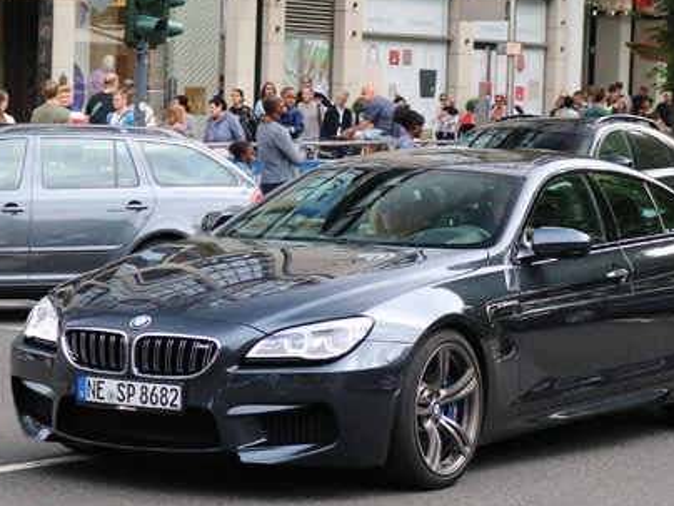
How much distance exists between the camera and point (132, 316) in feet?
24.1

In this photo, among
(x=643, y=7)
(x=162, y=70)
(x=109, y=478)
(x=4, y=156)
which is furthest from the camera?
(x=643, y=7)

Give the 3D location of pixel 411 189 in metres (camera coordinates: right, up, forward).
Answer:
(0.34, 0.29, 8.60)

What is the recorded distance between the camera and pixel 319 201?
28.8ft

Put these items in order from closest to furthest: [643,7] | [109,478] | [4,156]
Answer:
[109,478] → [4,156] → [643,7]

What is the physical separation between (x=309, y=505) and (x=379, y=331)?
720 millimetres

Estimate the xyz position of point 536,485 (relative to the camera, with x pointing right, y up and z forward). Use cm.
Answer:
(83, -96, 789)

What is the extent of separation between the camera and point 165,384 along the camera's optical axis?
23.7 ft

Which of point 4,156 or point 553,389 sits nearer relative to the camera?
point 553,389

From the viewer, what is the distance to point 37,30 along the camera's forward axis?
3152 centimetres

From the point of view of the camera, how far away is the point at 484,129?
63.5 ft

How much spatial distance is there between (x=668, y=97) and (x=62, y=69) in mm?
13936

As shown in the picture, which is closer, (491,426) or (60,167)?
(491,426)

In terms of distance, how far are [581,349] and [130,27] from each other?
11.8m

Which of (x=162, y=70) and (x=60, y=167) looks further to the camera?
(x=162, y=70)

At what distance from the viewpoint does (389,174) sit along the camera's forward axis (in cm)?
878

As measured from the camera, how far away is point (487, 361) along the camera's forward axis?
25.7ft

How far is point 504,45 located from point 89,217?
13.1 meters

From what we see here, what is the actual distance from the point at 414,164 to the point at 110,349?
6.85 feet

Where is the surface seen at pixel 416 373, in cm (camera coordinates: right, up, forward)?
(31, -47, 739)

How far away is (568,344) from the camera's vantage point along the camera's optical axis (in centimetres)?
835

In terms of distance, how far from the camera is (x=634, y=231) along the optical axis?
9.16 m

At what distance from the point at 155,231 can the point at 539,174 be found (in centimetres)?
657
